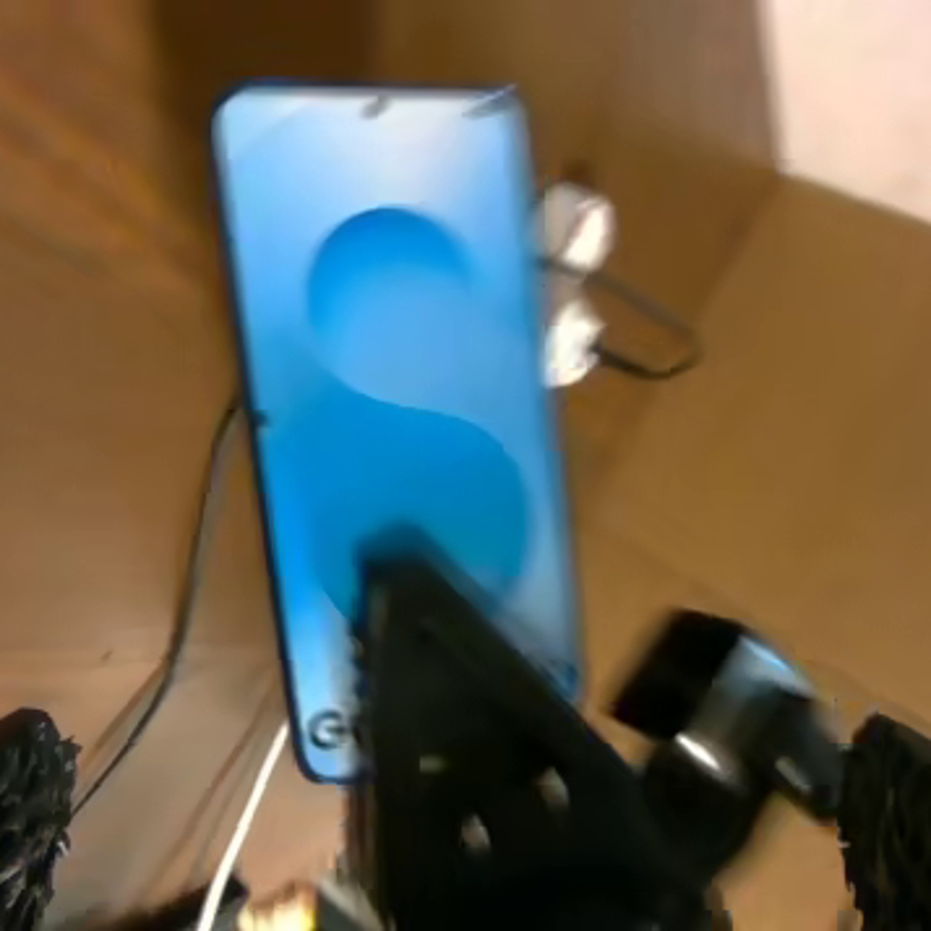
Getting the TCP in line with the phone at (371, 173) takes 0.8 inches left and 1.9 inches up.
Depth-wise, along the approach, the phone at (371, 173) lies in front of the fingers by 5.0 inches.
